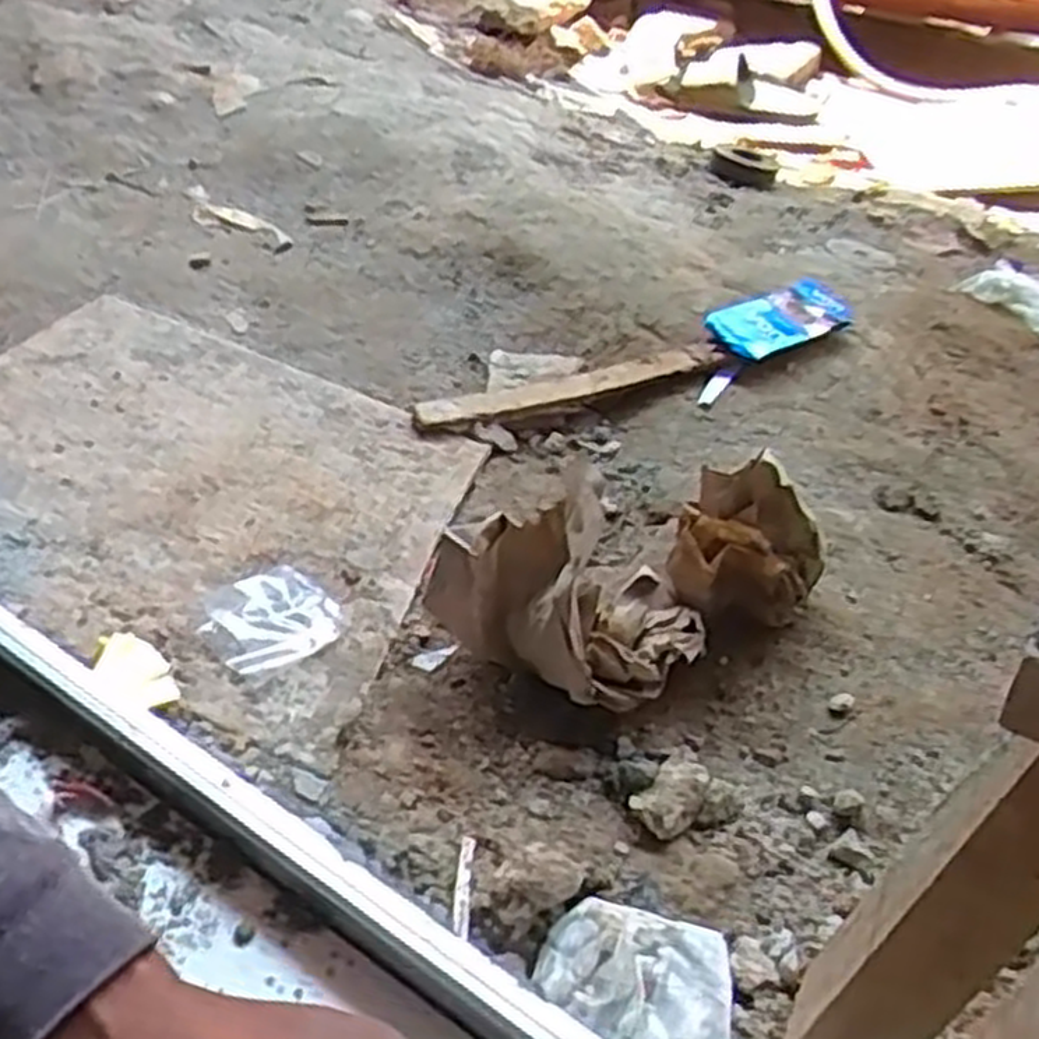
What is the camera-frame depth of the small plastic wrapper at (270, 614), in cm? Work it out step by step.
Edges: (200, 635), (322, 588)
Real size parallel to the image plane: about 7.5 cm
Size in pixels = sqrt((322 - 200)^2 + (635 - 588)^2) = 131 px
Focal length: about 1060 px
Depth = focal length * real size / size in pixels = 1060 * 7.5 / 131 = 60.7 cm
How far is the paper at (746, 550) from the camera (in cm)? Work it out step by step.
Edges: (764, 451), (765, 626)
Real size parallel to the image plane: about 10.1 cm
Size in pixels = sqrt((765 - 764)^2 + (626 - 451)^2) = 175 px
Depth = focal length * real size / size in pixels = 1060 * 10.1 / 175 = 61.2 cm
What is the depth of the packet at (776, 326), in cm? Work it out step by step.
Edges: (715, 342), (841, 298)
Real size parallel to the image plane: about 10.5 cm
Size in pixels = sqrt((841 - 715)^2 + (342 - 298)^2) = 133 px
Depth = focal length * real size / size in pixels = 1060 * 10.5 / 133 = 83.7 cm
